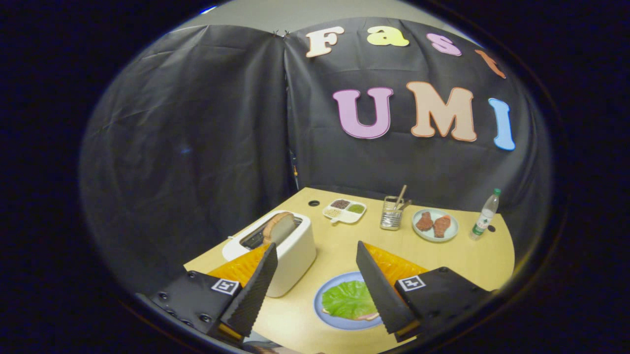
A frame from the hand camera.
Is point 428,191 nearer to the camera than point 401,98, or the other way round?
That would be point 401,98.
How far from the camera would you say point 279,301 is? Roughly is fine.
It's about 30 centimeters away.
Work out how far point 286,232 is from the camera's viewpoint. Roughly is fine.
Roughly 33 centimeters from the viewpoint.
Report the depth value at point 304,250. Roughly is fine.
37 centimeters or so.
